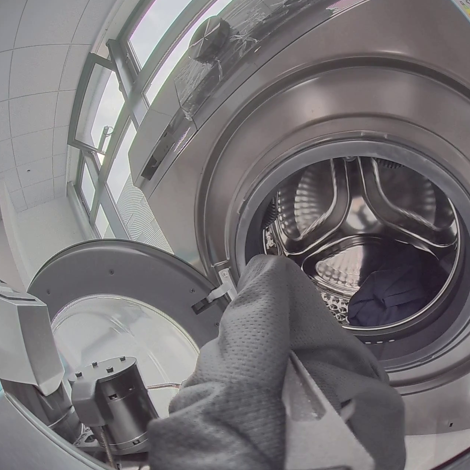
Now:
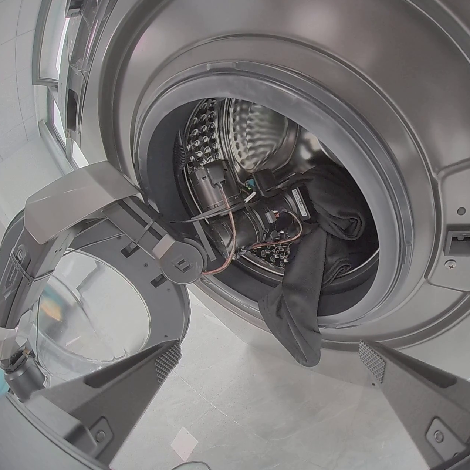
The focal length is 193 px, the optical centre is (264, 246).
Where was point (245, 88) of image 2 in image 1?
[391, 152]
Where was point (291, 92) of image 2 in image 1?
[421, 156]
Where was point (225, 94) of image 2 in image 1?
[372, 154]
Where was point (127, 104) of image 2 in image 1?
[246, 156]
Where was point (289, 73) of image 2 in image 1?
[419, 144]
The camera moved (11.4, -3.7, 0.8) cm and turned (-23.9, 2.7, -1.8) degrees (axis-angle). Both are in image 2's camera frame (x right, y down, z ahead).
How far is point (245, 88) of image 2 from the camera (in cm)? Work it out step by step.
Match in image 1: (391, 152)
Lens distortion: too large to triangulate
Depth ~ 8.8 cm
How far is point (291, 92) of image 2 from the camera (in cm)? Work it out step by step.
Match in image 1: (421, 156)
Lens distortion: too large to triangulate
Depth ~ 8.1 cm
